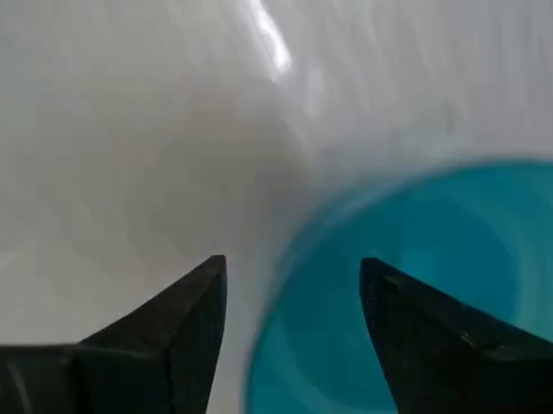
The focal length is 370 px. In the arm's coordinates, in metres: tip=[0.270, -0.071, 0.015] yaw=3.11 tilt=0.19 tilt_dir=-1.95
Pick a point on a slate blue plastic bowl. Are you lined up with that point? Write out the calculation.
Slate blue plastic bowl: at (502, 229)
Where the gripper would land: (285, 252)
Gap right in the image ≈ 0.081 m
Gap up in the image ≈ 0.007 m
Image right, in the arm's axes = (cos(yaw), sin(yaw)) = (cos(3.11), sin(3.11)) = (-1.000, 0.032)
Image up, in the arm's axes = (-sin(yaw), cos(yaw)) = (-0.032, -1.000)
Move = gap right * image right + gap up * image up = 0.081 * (-1.000, 0.032) + 0.007 * (-0.032, -1.000) = (-0.081, -0.004) m
New position = tip + move = (0.270, -0.071) + (-0.081, -0.004) = (0.189, -0.075) m
Length of the move = sqrt((-0.081)^2 + (-0.004)^2) = 0.081 m
Lined up (within 0.02 m)? 0.081 >= 0.02, so no
